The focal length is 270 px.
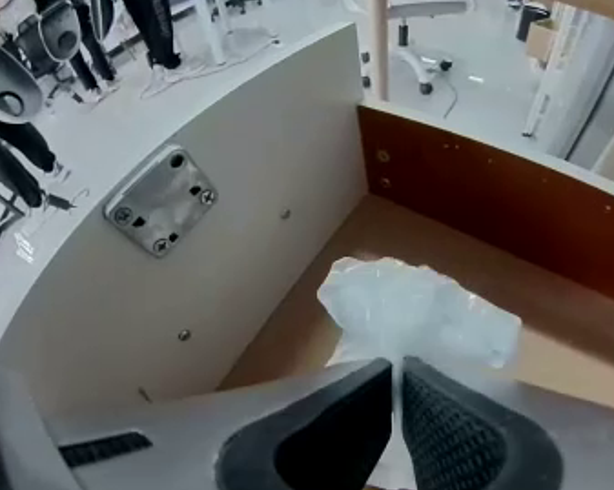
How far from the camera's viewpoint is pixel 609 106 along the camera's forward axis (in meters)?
0.26

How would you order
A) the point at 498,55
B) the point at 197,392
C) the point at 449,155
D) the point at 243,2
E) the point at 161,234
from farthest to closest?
1. the point at 243,2
2. the point at 498,55
3. the point at 197,392
4. the point at 449,155
5. the point at 161,234

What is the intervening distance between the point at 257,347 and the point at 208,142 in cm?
15.6

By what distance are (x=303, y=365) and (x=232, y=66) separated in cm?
199.2

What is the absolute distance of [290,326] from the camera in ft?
0.72

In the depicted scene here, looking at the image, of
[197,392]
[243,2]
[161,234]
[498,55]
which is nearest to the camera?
[161,234]

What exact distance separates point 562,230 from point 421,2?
45.72 inches

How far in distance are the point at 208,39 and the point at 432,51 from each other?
1.51 meters

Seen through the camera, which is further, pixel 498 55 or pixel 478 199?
pixel 498 55

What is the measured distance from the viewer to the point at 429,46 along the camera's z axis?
1328 mm

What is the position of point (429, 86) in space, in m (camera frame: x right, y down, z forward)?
(0.528, -0.745, 1.066)

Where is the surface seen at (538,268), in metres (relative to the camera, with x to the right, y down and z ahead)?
(0.183, 0.023, 0.170)

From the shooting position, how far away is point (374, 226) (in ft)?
0.79

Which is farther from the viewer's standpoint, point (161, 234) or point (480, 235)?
point (480, 235)

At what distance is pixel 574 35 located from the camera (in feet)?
1.35

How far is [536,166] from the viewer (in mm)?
117

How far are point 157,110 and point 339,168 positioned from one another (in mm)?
1872

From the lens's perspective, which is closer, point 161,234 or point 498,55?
point 161,234

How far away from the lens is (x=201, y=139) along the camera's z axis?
0.12 metres

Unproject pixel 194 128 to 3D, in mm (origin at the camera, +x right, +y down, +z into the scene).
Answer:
(-51, -49, 116)

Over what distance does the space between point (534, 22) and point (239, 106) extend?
4.937 ft

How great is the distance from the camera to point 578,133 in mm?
336

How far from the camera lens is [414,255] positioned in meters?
0.21
